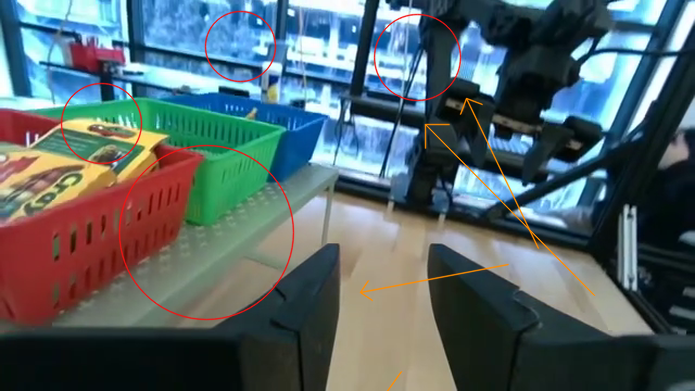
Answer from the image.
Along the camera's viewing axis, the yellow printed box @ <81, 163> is 18.0cm out.
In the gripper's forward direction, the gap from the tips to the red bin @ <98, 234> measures 4.5cm.
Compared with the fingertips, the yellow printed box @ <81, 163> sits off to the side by 15.0cm left.
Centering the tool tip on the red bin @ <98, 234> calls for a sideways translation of 12.4cm left.
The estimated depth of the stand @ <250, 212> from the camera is 28.3cm.
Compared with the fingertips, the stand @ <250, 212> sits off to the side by 9.2cm left.
